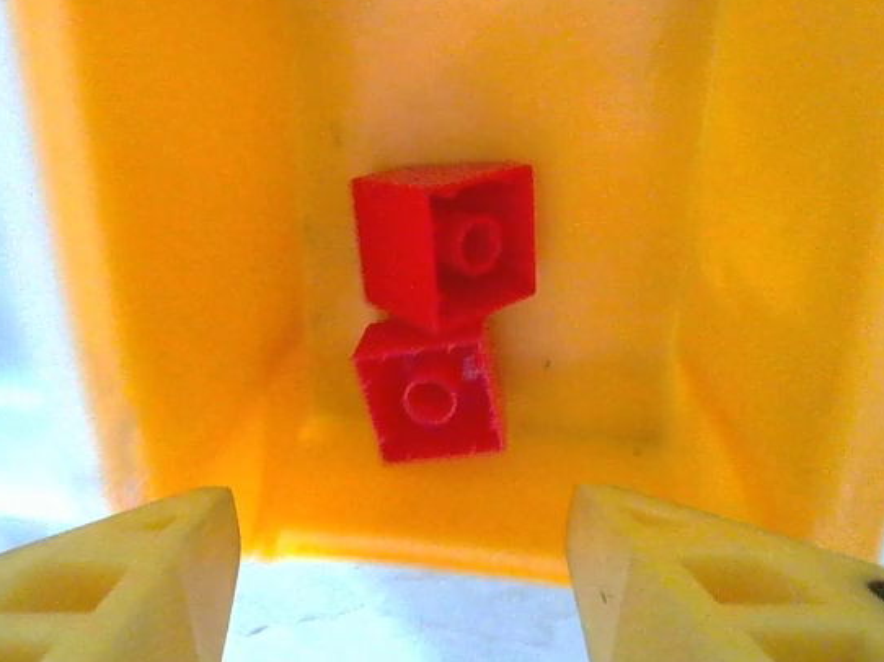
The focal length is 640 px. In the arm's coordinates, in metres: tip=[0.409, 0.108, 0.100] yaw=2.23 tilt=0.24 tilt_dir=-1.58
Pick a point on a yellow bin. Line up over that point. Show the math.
Yellow bin: pixel (170, 211)
Where the gripper would land: (447, 351)
Error right in the picture: about -0.045 m
Error up in the picture: about 0.039 m
Picture right, in the arm's axes = (cos(yaw), sin(yaw)) = (cos(2.23), sin(2.23)) = (-0.612, 0.790)
Picture up, in the arm's axes = (-sin(yaw), cos(yaw)) = (-0.790, -0.612)
Move = error right * picture right + error up * picture up = -0.045 * (-0.612, 0.790) + 0.039 * (-0.790, -0.612) = (-0.003, -0.059) m
Target = tip + move = (0.409, 0.108) + (-0.003, -0.059) = (0.406, 0.049) m
Length of the move = sqrt((-0.003)^2 + (-0.059)^2) = 0.059 m
Lined up before the move (within 0.02 m)? 0.059 >= 0.02, so no
